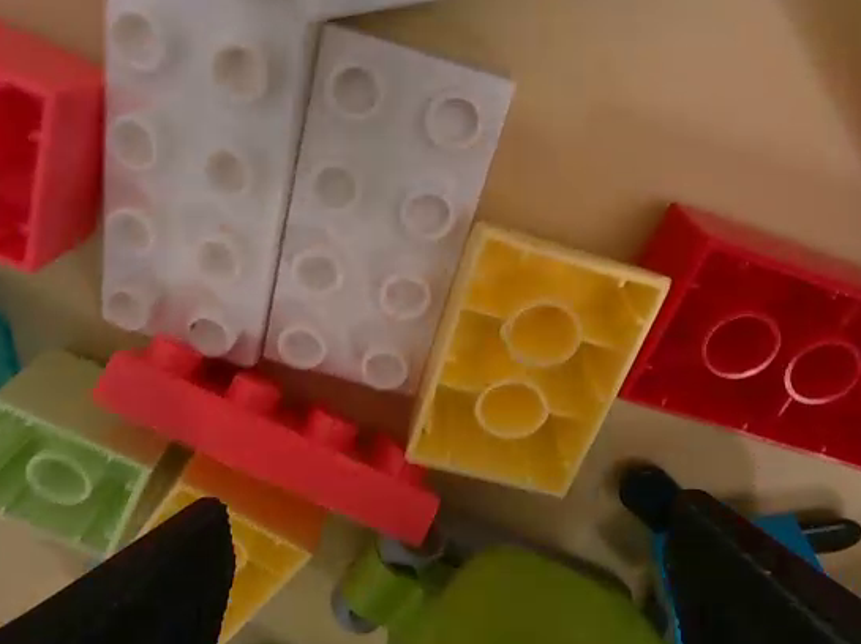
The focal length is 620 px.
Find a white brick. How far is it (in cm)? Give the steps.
Pixel: (389, 215)
Endpoints: (333, 374), (419, 54)
Apparent size = sqrt((419 - 333)^2 + (374 - 54)^2) = 331 px
Real size: about 6.1 cm
Depth = focal length * real size / apparent size = 620 * 6.1 / 331 = 11.4 cm
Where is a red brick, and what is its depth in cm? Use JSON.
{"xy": [808, 349], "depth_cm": 10.4}
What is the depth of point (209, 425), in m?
0.113
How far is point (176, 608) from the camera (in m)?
0.061
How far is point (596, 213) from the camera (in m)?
0.117
